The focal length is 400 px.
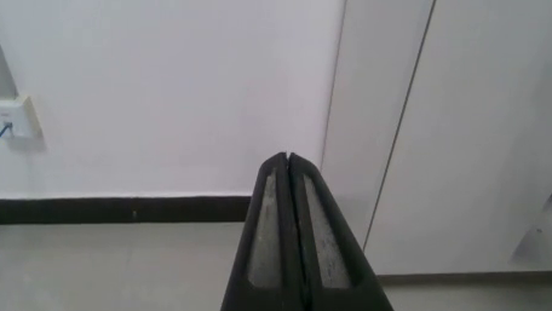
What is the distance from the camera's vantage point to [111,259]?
0.527 meters

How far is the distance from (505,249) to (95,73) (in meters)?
0.509

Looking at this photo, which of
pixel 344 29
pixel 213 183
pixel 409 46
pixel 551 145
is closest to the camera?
pixel 409 46

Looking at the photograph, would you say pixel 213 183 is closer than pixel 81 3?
No

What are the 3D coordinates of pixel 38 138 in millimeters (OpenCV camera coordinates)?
(-304, -22, 488)

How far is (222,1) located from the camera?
436 millimetres

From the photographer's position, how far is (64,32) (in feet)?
1.410

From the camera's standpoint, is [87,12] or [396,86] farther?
[87,12]

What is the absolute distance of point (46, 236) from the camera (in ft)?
1.789

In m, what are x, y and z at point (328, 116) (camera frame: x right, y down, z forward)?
(0.065, -0.048, 0.507)

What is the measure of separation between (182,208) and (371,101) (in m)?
0.319

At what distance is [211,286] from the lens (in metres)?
0.513

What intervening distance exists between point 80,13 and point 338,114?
0.999 feet

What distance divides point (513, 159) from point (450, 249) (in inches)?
4.77

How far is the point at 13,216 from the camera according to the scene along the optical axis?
53.4 cm

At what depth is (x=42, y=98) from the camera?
0.463 m

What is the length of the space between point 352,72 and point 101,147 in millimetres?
328

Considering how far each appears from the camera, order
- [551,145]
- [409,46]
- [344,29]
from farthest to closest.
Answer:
[344,29] > [551,145] > [409,46]

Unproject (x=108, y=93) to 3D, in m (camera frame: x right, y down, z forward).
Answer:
(-0.203, -0.074, 0.470)

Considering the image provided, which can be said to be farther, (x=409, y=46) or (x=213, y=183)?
(x=213, y=183)

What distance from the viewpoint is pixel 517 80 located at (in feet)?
1.041

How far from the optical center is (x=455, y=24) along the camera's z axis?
0.283 m

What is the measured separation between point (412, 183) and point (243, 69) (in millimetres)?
235
